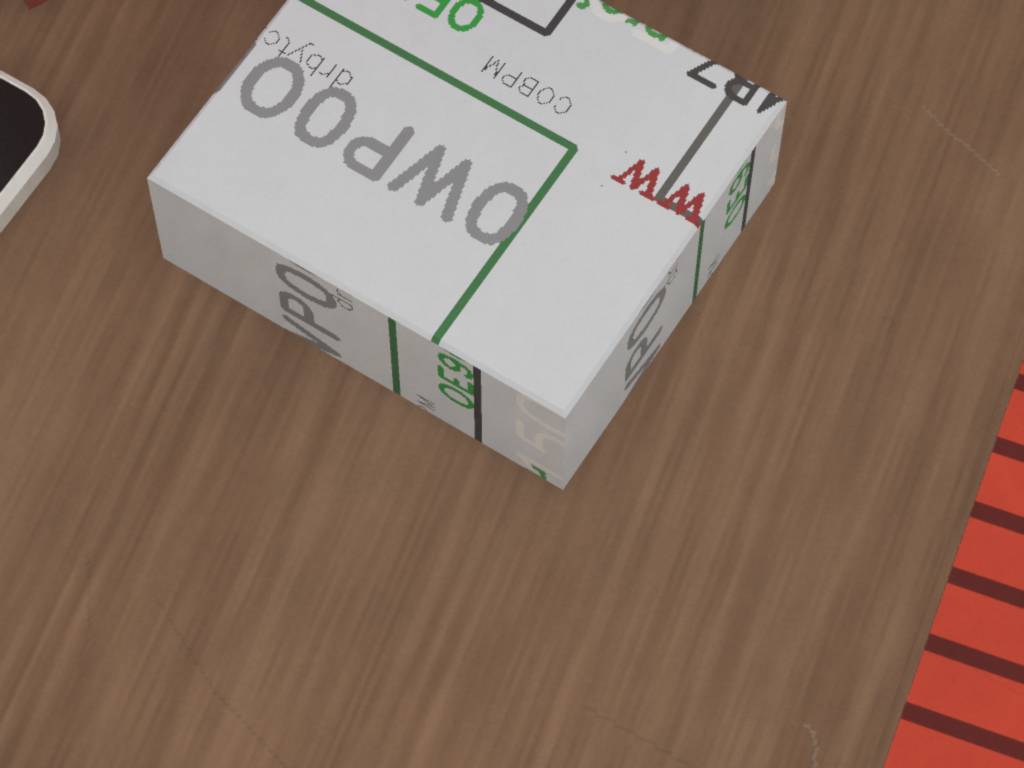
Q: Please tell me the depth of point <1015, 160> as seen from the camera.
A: Close to 23.7in.
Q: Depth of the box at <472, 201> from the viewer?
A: Estimated at 22.1in.
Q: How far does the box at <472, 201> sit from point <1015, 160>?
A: It's about 4.3in.
